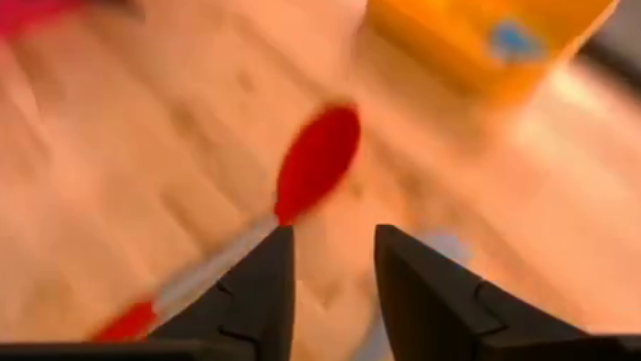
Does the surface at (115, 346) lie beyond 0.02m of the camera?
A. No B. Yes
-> B
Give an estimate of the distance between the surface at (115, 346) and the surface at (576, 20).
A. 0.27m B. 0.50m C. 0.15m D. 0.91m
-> B
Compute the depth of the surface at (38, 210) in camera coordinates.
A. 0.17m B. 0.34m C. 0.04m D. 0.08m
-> B
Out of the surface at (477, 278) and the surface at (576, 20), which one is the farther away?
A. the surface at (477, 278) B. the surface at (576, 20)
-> B
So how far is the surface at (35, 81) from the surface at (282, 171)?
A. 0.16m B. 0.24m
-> B
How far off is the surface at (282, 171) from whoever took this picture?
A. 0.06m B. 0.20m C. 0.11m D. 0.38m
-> D
